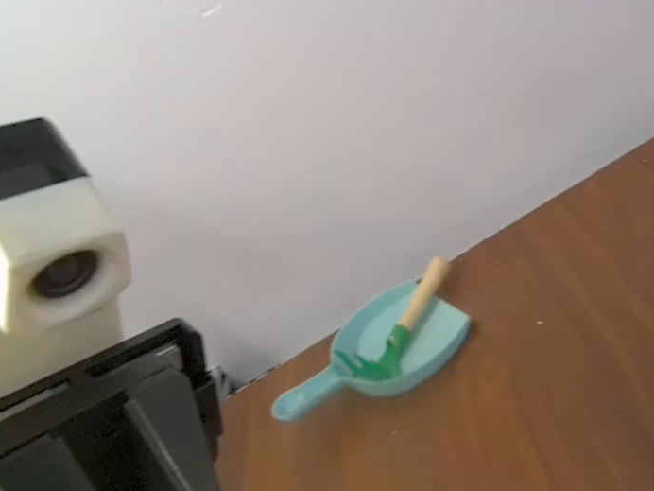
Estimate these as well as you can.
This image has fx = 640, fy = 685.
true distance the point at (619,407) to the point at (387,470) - 202mm.
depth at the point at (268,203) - 713mm.
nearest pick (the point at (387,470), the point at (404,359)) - The point at (387,470).
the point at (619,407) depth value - 469mm.
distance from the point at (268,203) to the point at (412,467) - 313mm.
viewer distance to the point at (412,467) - 543mm.
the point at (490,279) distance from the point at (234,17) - 362mm.
